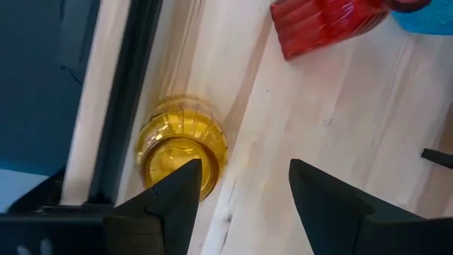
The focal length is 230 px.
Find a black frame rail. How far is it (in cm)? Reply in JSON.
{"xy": [124, 93], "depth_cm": 19.2}
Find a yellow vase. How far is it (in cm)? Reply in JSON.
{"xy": [182, 144], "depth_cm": 11.6}
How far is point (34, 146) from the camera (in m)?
0.95
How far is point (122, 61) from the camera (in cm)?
18.6
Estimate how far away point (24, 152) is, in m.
0.95
